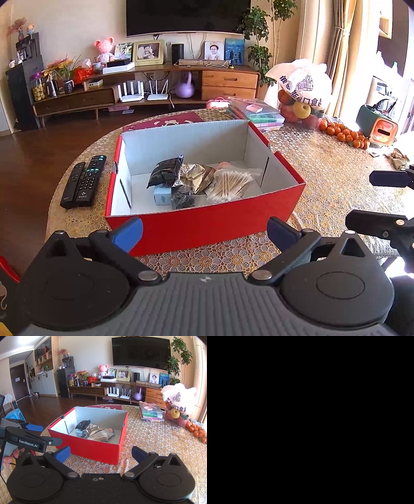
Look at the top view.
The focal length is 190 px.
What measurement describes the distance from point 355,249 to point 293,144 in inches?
21.34

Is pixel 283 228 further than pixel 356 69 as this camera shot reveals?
No

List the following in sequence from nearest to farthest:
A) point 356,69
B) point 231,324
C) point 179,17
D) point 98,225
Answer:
point 231,324 < point 98,225 < point 356,69 < point 179,17

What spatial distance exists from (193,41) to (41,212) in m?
1.974

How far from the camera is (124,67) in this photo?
1.484 meters

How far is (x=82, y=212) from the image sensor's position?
0.329 metres

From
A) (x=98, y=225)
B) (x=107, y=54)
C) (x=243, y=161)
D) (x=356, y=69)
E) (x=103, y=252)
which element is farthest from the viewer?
(x=107, y=54)

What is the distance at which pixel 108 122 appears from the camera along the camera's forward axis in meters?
1.739

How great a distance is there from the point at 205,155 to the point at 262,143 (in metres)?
0.136

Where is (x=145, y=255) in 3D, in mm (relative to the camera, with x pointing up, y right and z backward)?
(-132, -95, -276)

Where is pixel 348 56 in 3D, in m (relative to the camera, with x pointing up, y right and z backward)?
(1.023, 1.275, -1.132)

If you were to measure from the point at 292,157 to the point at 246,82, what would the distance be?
133.1 cm

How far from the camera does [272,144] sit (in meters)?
0.549

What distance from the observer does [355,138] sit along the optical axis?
57.8cm

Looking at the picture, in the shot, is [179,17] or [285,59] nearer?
[179,17]

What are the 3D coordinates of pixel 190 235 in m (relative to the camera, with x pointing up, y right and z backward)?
(-0.088, -0.021, -0.261)

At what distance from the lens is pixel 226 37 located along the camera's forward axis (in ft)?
5.222

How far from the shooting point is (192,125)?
385 millimetres

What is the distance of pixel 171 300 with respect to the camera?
0.155 feet

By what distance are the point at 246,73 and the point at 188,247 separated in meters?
1.638

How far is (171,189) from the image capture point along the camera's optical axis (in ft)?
1.143

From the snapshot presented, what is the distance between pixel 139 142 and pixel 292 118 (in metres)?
0.550

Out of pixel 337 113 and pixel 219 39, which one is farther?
pixel 219 39
